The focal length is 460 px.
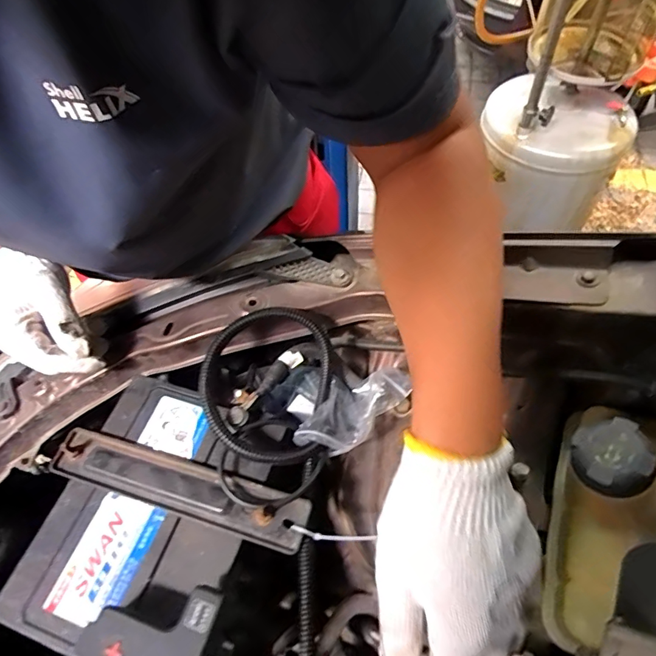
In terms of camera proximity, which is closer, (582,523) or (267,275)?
(582,523)

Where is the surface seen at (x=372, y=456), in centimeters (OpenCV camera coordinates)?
(4.3, 12.5, 44.5)

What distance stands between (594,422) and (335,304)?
242mm

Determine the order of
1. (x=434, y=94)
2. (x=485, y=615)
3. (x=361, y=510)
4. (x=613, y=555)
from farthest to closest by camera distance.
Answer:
(x=361, y=510) → (x=613, y=555) → (x=434, y=94) → (x=485, y=615)

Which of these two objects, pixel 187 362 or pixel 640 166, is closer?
pixel 187 362

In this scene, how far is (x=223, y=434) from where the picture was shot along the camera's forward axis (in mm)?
377

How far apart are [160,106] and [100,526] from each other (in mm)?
321

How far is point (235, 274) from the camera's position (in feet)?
1.575

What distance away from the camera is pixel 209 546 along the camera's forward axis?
359 millimetres

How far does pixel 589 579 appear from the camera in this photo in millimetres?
346

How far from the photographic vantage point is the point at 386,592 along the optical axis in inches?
10.76

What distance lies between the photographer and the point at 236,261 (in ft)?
1.598

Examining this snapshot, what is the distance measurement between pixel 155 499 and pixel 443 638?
24.5 cm

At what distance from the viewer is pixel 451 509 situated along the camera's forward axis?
9.86 inches

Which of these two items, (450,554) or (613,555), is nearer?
(450,554)

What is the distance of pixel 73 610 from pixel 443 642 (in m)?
0.270

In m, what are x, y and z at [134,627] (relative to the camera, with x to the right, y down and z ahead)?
(-0.130, 0.200, 0.307)

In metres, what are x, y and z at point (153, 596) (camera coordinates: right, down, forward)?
(-0.130, 0.199, 0.342)

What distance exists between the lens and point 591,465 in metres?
0.349

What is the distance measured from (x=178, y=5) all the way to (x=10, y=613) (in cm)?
41.9

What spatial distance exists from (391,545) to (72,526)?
268 mm

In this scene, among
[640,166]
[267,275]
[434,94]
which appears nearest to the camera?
[434,94]

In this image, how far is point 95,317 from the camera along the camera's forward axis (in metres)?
0.467
